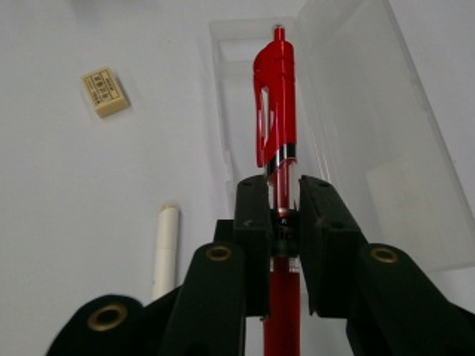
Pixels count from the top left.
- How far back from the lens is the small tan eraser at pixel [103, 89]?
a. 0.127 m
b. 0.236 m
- b. 0.236 m
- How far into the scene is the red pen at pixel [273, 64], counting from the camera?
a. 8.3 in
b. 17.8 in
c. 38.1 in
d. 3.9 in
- d. 3.9 in
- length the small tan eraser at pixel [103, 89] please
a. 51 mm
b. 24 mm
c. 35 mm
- c. 35 mm
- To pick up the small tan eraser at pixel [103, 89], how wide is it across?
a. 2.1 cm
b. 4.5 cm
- a. 2.1 cm
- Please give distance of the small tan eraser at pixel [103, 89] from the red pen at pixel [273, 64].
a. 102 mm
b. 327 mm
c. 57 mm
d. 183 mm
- d. 183 mm
